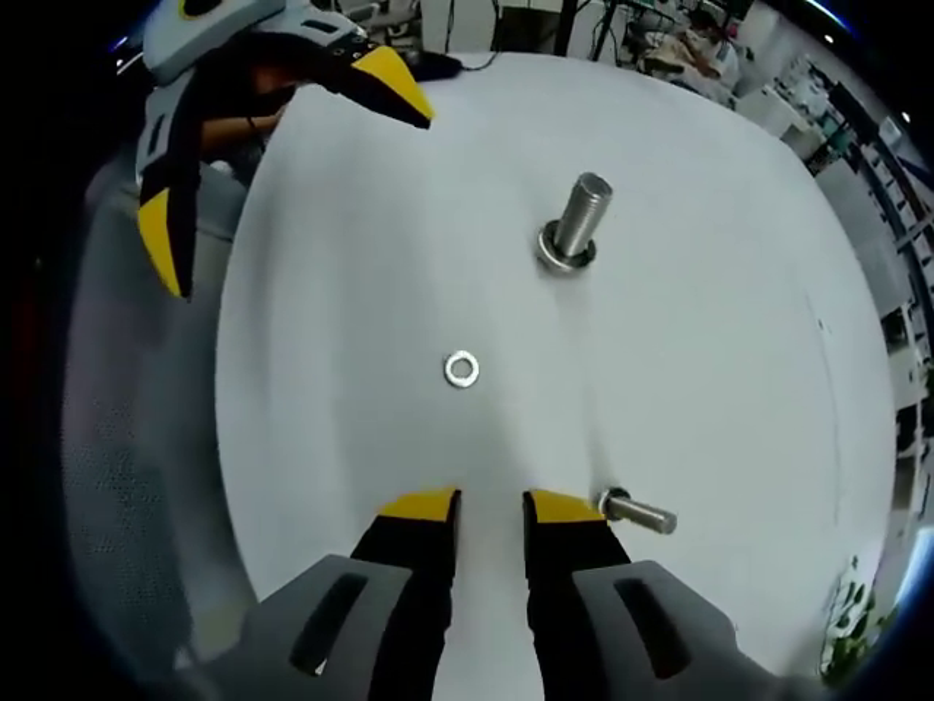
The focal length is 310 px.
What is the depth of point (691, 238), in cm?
19.7
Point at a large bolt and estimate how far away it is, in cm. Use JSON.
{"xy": [565, 240], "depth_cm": 15.6}
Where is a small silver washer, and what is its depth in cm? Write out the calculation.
Pixel: (456, 380)
Edges: (461, 351), (461, 387)
Size in pixels = 387 - 351 = 36 px
Physical size ≈ 1.9 cm
Distance = focal length × physical size / size in pixels = 310 × 1.9 / 36 = 16.4 cm
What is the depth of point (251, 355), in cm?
16.2
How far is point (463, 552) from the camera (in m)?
0.138
